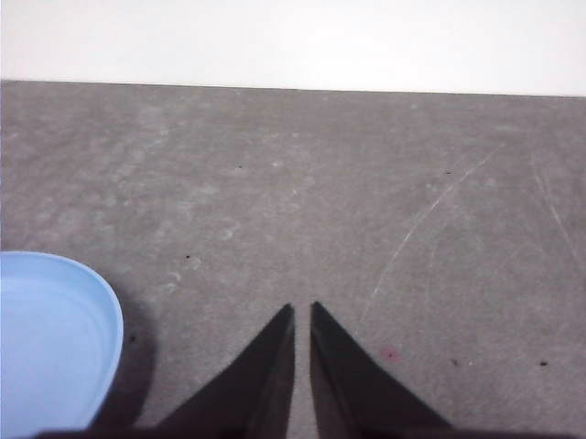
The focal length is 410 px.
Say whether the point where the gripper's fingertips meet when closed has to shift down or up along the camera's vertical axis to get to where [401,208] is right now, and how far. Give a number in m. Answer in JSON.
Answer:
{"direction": "up", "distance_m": 0.038}

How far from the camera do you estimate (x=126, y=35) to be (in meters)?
0.65

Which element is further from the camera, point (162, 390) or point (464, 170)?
point (464, 170)

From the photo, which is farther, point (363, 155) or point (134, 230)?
point (363, 155)

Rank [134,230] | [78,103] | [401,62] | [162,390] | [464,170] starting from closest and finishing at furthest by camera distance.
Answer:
[162,390]
[134,230]
[464,170]
[78,103]
[401,62]

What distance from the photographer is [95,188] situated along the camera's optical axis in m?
0.41

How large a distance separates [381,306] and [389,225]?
0.334 ft

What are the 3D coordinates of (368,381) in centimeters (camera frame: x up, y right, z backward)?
(-3.1, 1.3, -7.9)

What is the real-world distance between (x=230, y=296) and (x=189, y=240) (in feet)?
0.25

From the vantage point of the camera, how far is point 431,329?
26.7cm

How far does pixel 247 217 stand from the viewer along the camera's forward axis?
37.1 cm

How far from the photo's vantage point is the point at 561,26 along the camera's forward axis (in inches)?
24.10

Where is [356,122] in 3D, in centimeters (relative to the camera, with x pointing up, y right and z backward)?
(13.4, 7.8, -57.5)

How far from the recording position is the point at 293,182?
1.399 ft

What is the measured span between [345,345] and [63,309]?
23.8 centimetres

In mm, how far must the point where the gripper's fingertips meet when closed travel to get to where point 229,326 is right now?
156

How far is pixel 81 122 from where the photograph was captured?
549 mm

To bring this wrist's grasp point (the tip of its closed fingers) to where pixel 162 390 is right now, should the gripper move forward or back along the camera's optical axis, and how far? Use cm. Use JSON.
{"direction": "forward", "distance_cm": 10.5}

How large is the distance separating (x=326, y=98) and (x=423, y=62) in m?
0.16

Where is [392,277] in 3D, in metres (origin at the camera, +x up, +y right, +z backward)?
(-0.044, 0.069, -0.308)

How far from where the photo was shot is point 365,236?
35.0 centimetres

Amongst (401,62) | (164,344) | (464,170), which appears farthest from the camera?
(401,62)

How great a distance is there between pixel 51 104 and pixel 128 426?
551mm

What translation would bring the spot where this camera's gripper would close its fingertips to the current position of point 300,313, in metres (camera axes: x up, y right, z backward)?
(-0.034, -0.001, -0.154)

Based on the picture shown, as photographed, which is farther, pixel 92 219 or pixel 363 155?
pixel 363 155

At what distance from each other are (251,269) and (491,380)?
0.17 metres

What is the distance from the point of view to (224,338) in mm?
259
